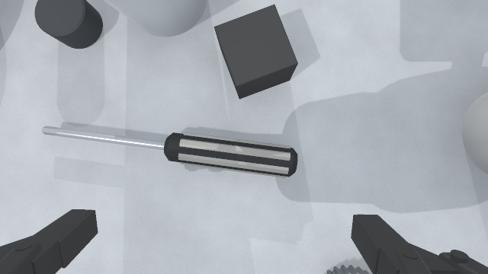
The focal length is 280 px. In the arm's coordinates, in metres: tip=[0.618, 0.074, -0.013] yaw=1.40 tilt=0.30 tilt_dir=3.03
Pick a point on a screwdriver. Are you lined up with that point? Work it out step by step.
Screwdriver: at (205, 151)
Going straight down, the gripper lands at: (233, 200)
Gap right in the image: about -0.016 m
Gap up in the image: about 0.031 m
Image right, in the arm's axes = (cos(yaw), sin(yaw)) = (cos(1.40), sin(1.40)) = (0.170, 0.985)
Image up, in the arm's axes = (-sin(yaw), cos(yaw)) = (-0.985, 0.170)
Move = gap right * image right + gap up * image up = -0.016 * (0.170, 0.985) + 0.031 * (-0.985, 0.170) = (-0.033, -0.010) m
Goal = tip + move = (0.618, 0.074) + (-0.033, -0.010) = (0.585, 0.064) m
Distance to move = sqrt((-0.033)^2 + (-0.010)^2) = 0.034 m
Lined up (within 0.02 m)? 0.034 >= 0.02, so no
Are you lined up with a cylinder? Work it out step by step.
Cylinder: at (69, 21)
Going straight down, the gripper lands at: (233, 200)
Gap right in the image: about -0.100 m
Gap up in the image: about 0.107 m
Image right, in the arm's axes = (cos(yaw), sin(yaw)) = (cos(1.40), sin(1.40)) = (0.170, 0.985)
Image up, in the arm's axes = (-sin(yaw), cos(yaw)) = (-0.985, 0.170)
Move = gap right * image right + gap up * image up = -0.100 * (0.170, 0.985) + 0.107 * (-0.985, 0.170) = (-0.122, -0.080) m
Goal = tip + move = (0.618, 0.074) + (-0.122, -0.080) = (0.496, -0.006) m
Distance to move = sqrt((-0.122)^2 + (-0.080)^2) = 0.146 m
Lined up (within 0.02 m)? 0.146 >= 0.02, so no
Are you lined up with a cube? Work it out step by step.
Cube: at (256, 51)
Going straight down, the gripper lands at: (233, 200)
Gap right in the image: about 0.013 m
Gap up in the image: about 0.084 m
Image right, in the arm's axes = (cos(yaw), sin(yaw)) = (cos(1.40), sin(1.40)) = (0.170, 0.985)
Image up, in the arm's axes = (-sin(yaw), cos(yaw)) = (-0.985, 0.170)
Move = gap right * image right + gap up * image up = 0.013 * (0.170, 0.985) + 0.084 * (-0.985, 0.170) = (-0.081, 0.027) m
Goal = tip + move = (0.618, 0.074) + (-0.081, 0.027) = (0.537, 0.101) m
Distance to move = sqrt((-0.081)^2 + 0.027^2) = 0.085 m
Lined up (within 0.02 m)? 0.085 >= 0.02, so no
